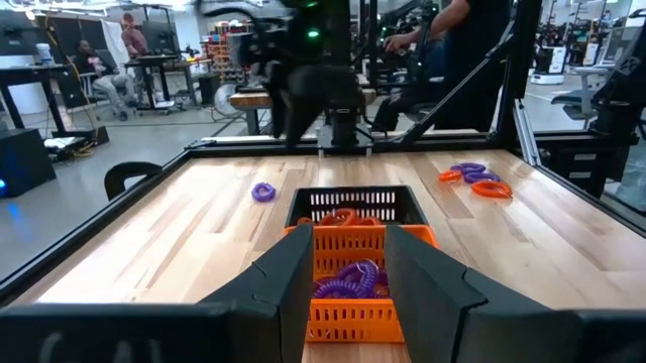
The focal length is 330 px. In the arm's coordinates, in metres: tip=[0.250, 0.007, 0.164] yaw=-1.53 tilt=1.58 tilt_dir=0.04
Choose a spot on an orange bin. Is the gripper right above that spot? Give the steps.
Orange bin: pixel (353, 321)
Where the gripper would land: below the image
Offset right in the image ≈ 0.006 m
Offset up in the image ≈ 0.119 m
Image right, in the arm's axes = (cos(yaw), sin(yaw)) = (cos(-1.53), sin(-1.53)) = (0.041, -0.999)
Image up, in the arm's axes = (-sin(yaw), cos(yaw)) = (0.999, 0.041)
Move = offset right × image right + offset up × image up = 0.006 × (0.041, -0.999) + 0.119 × (0.999, 0.041) = (0.119, -0.001) m
New position = tip + move = (0.250, 0.007) + (0.119, -0.001) = (0.369, 0.006) m
Length of the move = √(0.119² + (-0.001)²) = 0.119 m
Lined up (within 0.02 m)? 0.119 ≥ 0.02, so no
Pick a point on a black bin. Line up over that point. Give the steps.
Black bin: pixel (389, 203)
Where the gripper would land: below the image
Offset right in the image ≈ 0.070 m
Offset up in the image ≈ 0.324 m
Image right, in the arm's axes = (cos(yaw), sin(yaw)) = (cos(-1.53), sin(-1.53)) = (0.041, -0.999)
Image up, in the arm's axes = (-sin(yaw), cos(yaw)) = (0.999, 0.041)
Move = offset right × image right + offset up × image up = 0.070 × (0.041, -0.999) + 0.324 × (0.999, 0.041) = (0.327, -0.057) m
New position = tip + move = (0.250, 0.007) + (0.327, -0.057) = (0.577, -0.050) m
Length of the move = √(0.327² + (-0.057)²) = 0.332 m
Lined up before moving (within 0.02 m)? 0.332 ≥ 0.02, so no
